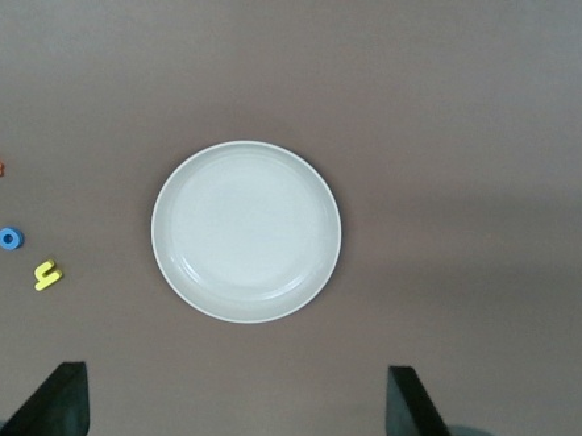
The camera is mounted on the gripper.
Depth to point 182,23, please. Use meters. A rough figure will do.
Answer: Point 182,23 sits 0.50 m from the camera.
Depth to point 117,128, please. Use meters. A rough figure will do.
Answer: Point 117,128 sits 0.53 m from the camera.
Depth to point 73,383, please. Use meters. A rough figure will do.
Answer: Point 73,383 sits 0.14 m from the camera.
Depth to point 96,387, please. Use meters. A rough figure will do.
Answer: Point 96,387 sits 0.61 m from the camera.
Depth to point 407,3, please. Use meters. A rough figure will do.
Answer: Point 407,3 sits 0.49 m from the camera.
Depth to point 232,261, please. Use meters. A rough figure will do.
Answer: Point 232,261 sits 0.56 m from the camera.
